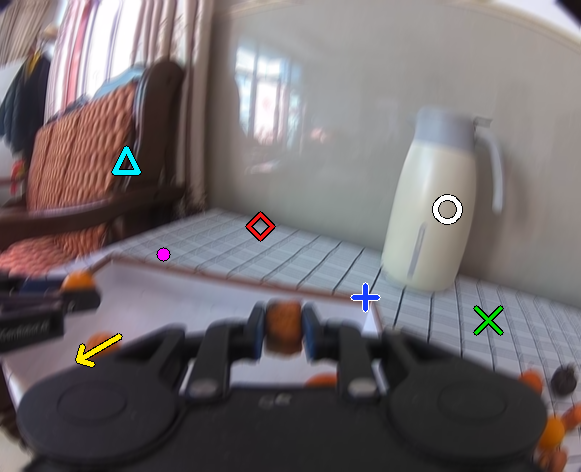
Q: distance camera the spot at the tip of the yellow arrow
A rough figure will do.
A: It's about 198 mm away.
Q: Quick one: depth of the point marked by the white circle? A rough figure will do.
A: Somewhere near 326 mm.
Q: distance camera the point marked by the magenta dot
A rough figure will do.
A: The depth is 435 mm.
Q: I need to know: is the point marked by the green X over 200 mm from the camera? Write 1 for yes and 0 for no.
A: 1
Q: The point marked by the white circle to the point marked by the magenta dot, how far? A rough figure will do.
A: approx 451 mm
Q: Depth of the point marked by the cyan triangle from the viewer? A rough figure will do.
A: The camera is 556 mm from the point marked by the cyan triangle.
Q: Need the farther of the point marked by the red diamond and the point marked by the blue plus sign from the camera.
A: My answer is the point marked by the red diamond.
